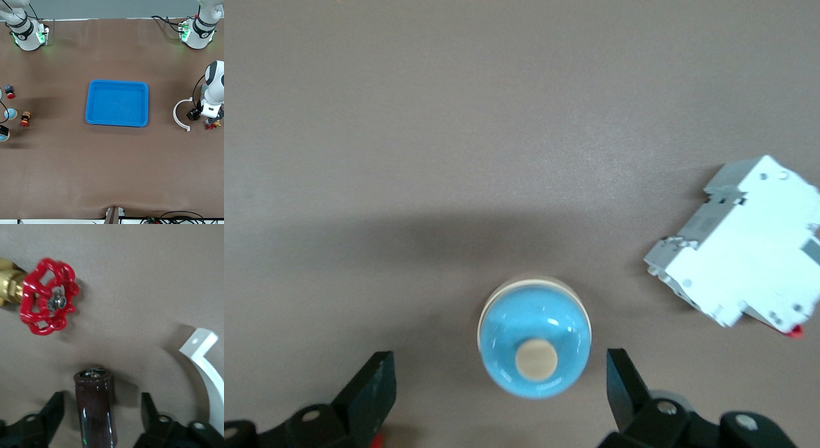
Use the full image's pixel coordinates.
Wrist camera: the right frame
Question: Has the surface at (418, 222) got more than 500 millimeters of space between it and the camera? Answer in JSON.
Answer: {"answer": false}

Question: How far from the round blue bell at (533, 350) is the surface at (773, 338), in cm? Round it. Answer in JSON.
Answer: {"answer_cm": 14}

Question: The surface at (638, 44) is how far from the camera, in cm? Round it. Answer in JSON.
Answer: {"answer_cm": 20}

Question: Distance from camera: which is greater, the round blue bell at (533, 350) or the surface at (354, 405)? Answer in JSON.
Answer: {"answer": "round blue bell at (533, 350)"}

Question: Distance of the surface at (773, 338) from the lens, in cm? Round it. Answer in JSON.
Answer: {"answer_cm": 21}

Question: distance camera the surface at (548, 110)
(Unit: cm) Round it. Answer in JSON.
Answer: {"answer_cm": 20}

